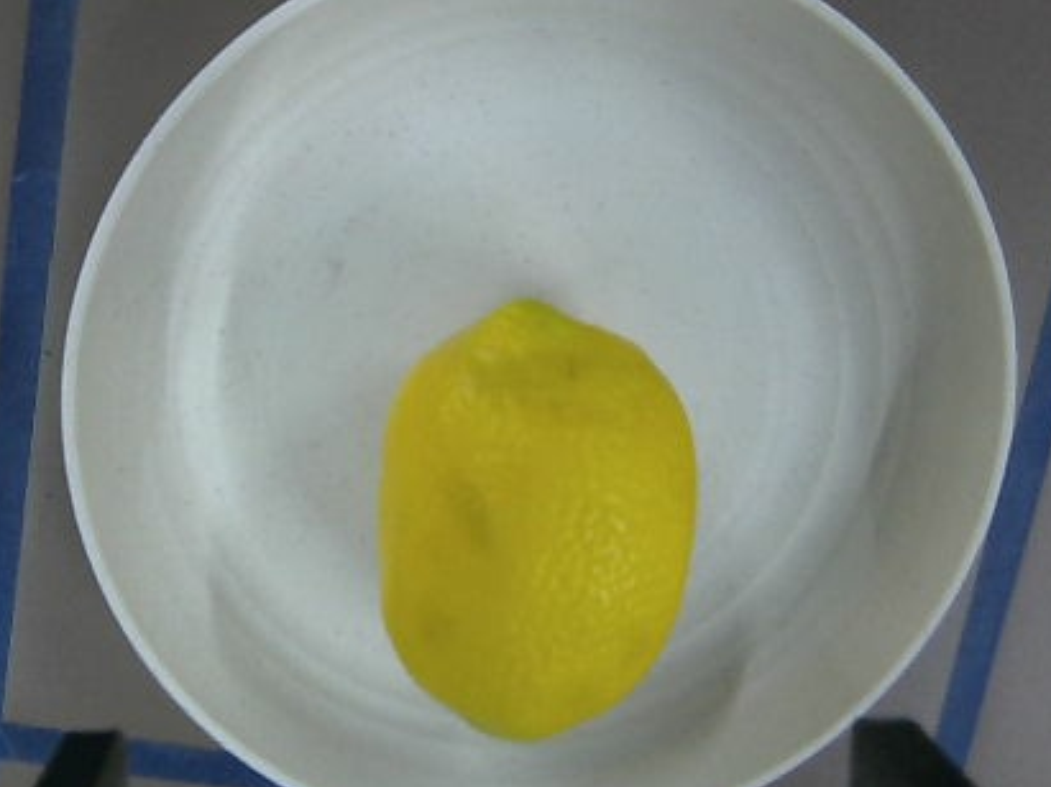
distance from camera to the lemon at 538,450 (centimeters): 21.0
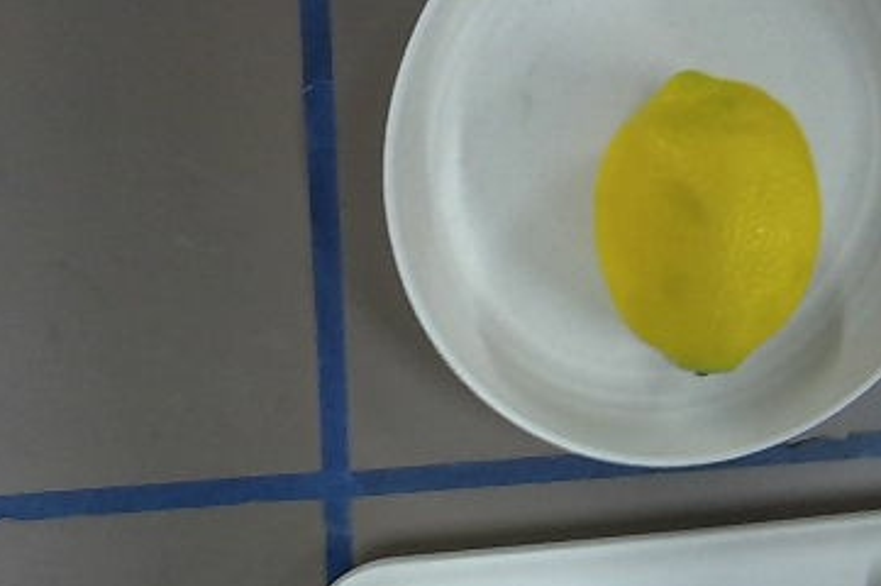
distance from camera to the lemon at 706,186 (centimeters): 32.0
